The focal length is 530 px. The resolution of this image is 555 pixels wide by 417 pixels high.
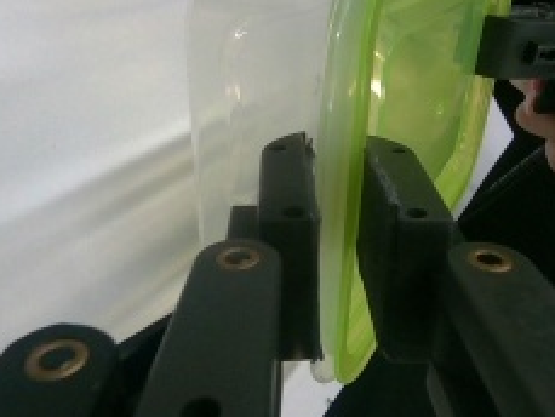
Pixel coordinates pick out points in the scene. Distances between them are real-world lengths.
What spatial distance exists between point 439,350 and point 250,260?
3.2 centimetres

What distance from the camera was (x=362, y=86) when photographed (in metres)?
0.100

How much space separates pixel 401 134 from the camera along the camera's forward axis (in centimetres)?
20.2

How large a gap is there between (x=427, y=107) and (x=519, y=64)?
0.047 metres

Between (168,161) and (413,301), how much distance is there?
13.8 centimetres

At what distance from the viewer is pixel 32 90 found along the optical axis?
17.3cm

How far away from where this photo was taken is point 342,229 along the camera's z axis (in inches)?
4.13

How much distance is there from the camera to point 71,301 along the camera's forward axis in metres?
0.160

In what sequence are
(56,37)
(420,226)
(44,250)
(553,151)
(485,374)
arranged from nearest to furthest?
1. (485,374)
2. (420,226)
3. (44,250)
4. (56,37)
5. (553,151)

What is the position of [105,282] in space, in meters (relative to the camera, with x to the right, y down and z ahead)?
(-0.055, 0.023, 0.170)

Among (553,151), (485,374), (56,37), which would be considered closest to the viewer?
(485,374)

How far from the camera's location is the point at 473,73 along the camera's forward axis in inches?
8.67

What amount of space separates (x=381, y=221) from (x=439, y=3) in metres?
0.135

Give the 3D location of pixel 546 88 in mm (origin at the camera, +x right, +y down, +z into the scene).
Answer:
(134, -60, 254)

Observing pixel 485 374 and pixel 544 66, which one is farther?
pixel 544 66

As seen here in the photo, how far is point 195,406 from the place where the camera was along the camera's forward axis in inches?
2.12

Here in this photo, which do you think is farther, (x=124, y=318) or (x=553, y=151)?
(x=553, y=151)

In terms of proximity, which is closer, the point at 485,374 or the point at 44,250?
the point at 485,374

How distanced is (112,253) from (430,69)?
0.441 feet

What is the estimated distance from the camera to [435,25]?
194 millimetres

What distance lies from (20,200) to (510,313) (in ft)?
0.468

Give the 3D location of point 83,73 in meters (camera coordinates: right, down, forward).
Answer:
(-0.069, -0.048, 0.189)

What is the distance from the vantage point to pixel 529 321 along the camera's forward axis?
0.062 metres
